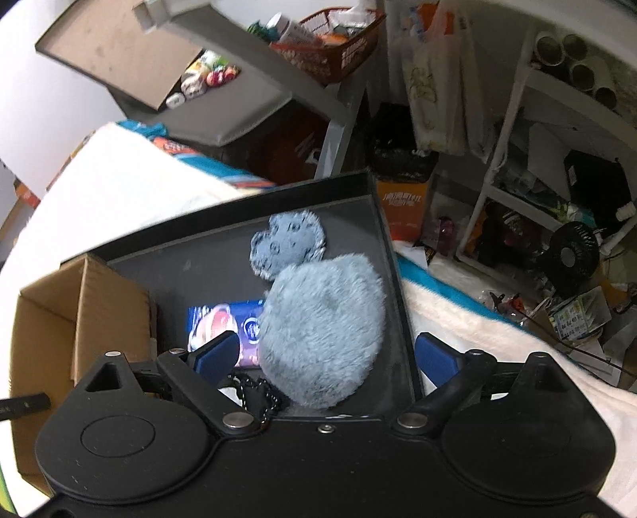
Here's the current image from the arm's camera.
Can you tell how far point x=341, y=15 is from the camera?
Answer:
40.1 cm
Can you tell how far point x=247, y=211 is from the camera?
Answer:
24.9 cm
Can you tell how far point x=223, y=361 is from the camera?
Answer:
11.0 cm
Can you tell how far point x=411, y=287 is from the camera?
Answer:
20.8 cm
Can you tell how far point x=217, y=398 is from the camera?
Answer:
6.3 cm
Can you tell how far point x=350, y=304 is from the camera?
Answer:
15.1 cm
